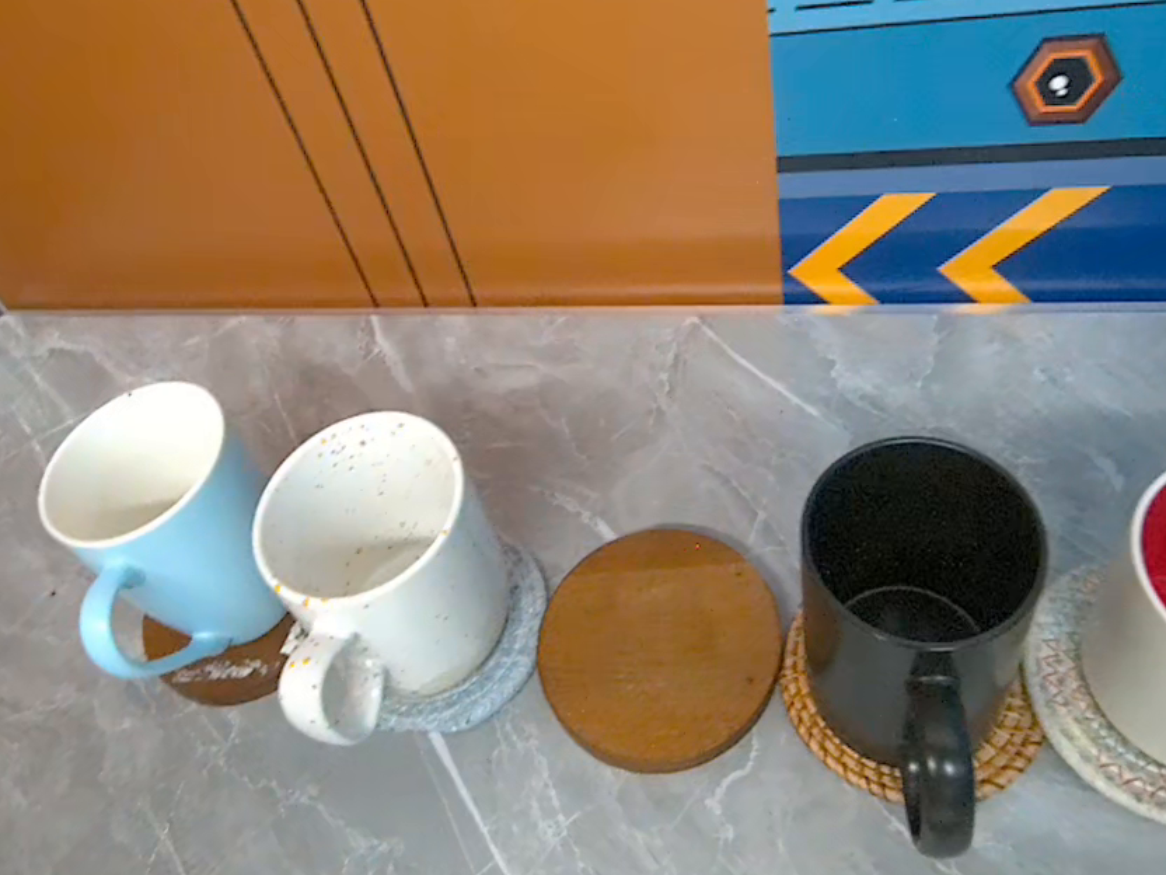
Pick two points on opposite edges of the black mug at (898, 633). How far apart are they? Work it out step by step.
True size ≈ 11.7 cm
Edges: (864, 756), (953, 443)
Size in the image = √((953 − 864)² + (756 − 443)²) = 325 px
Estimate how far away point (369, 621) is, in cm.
36.5
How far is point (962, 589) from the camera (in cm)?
38.6
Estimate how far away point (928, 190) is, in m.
0.498
